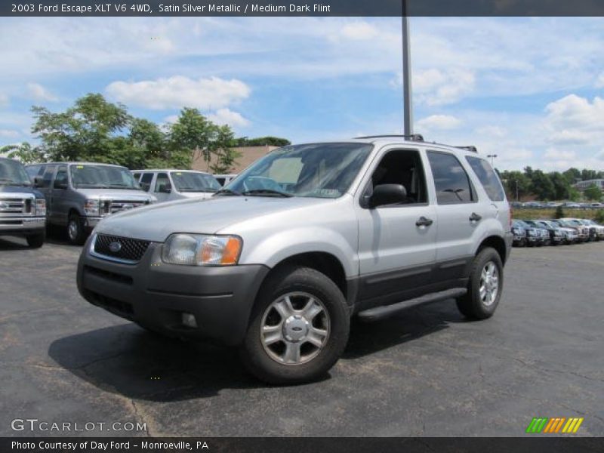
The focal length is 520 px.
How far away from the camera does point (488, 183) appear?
6.04 meters

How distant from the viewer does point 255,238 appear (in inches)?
135

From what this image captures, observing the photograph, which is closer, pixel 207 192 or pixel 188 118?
pixel 207 192

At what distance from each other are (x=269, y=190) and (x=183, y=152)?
29.5 meters

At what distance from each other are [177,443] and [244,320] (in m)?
0.83

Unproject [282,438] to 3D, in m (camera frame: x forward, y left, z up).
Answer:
(2.91, 0.11, -1.19)

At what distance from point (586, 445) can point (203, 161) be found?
36.2 meters

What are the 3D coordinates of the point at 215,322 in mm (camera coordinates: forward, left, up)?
(3256, 543, -605)

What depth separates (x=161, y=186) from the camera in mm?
14648

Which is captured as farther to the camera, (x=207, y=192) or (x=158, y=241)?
(x=207, y=192)

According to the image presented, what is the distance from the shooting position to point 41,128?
1179 inches

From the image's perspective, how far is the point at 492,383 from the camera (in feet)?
12.6

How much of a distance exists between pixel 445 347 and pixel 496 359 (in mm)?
475

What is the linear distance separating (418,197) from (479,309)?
5.31ft

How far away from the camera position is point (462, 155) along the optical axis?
5.71 metres

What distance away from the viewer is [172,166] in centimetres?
3109

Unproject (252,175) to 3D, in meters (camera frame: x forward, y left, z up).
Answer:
(4.93, 0.47, 0.48)

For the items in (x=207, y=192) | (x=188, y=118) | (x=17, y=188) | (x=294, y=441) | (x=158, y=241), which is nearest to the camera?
(x=294, y=441)

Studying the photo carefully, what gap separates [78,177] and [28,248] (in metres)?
2.07

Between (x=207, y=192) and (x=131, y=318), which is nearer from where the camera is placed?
(x=131, y=318)

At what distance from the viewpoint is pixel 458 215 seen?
5.21 meters

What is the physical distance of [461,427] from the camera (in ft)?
10.2

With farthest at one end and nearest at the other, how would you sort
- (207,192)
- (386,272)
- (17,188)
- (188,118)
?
(188,118) > (207,192) > (17,188) > (386,272)
